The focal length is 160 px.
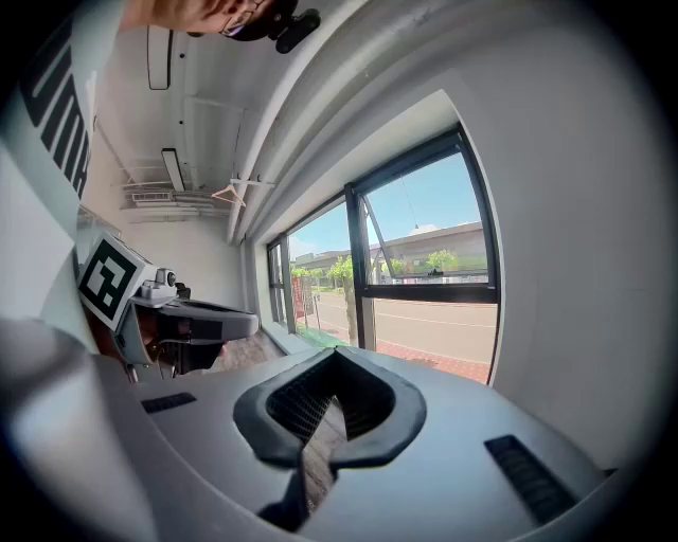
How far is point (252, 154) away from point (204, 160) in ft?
5.685

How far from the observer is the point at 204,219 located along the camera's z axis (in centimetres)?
307.7

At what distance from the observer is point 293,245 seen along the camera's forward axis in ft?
7.772

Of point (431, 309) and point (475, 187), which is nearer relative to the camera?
point (475, 187)

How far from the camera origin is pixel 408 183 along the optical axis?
974 mm

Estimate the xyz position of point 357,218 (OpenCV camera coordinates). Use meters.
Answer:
(0.157, -0.401, 1.218)

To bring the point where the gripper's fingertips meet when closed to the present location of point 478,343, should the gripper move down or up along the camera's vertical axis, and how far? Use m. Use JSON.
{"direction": "down", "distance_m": 0.378}

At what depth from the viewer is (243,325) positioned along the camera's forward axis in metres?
0.201

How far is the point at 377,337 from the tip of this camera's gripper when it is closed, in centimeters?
135.7

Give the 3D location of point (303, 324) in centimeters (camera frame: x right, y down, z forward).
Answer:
(-52.5, 84.9, 236.6)

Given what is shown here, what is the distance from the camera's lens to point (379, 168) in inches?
40.41

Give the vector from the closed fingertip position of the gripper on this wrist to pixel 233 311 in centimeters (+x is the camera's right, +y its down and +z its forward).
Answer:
(-14.7, 1.0, 10.3)

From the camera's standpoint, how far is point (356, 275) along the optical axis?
124.1 cm

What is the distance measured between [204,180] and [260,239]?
1.549m

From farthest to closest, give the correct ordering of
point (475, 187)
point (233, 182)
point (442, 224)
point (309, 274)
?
point (309, 274)
point (233, 182)
point (442, 224)
point (475, 187)

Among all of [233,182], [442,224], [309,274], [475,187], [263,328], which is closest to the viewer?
[475,187]

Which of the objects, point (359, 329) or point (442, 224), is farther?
point (359, 329)

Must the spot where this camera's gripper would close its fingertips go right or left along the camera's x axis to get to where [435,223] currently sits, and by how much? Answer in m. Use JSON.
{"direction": "right", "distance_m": 0.621}

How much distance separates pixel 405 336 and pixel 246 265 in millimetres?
3602

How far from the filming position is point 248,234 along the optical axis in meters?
3.089

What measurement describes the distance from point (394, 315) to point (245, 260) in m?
3.506

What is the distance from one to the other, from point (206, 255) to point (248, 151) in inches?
128.74

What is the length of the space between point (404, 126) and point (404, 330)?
1309 millimetres

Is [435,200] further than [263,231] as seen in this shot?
No

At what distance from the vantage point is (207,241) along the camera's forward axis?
10.228 ft

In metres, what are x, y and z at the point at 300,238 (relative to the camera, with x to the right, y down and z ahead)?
(-0.526, -0.437, 2.204)

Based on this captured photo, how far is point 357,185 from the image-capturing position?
3.891 feet
